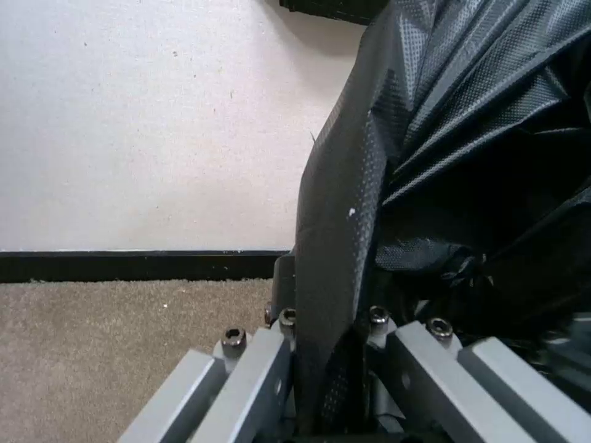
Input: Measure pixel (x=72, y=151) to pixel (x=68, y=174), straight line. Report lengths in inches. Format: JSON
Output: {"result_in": 1.3}
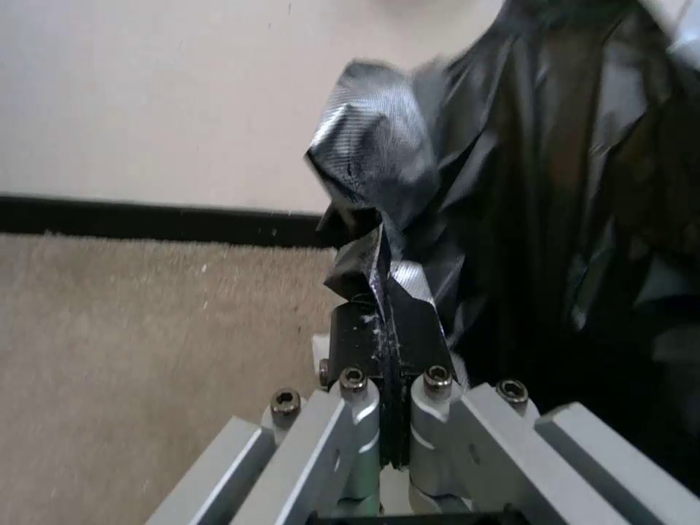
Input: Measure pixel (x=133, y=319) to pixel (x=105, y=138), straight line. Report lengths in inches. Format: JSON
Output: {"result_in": 7.7}
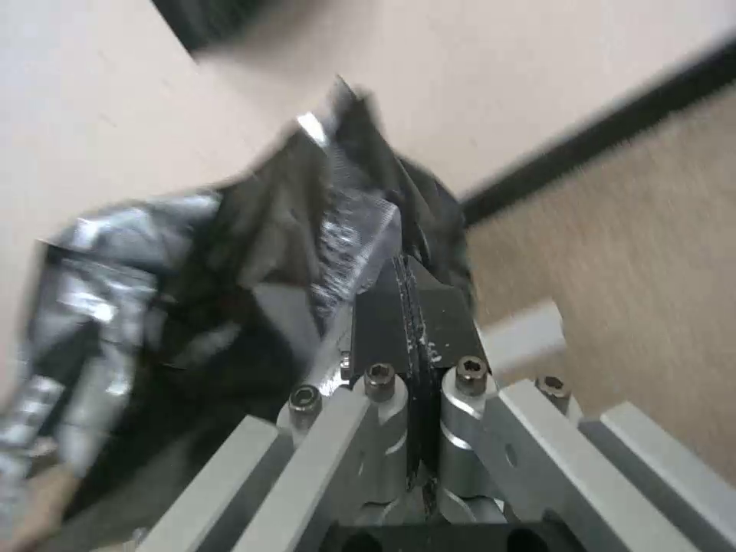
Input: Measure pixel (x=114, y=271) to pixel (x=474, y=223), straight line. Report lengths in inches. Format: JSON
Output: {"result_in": 20.3}
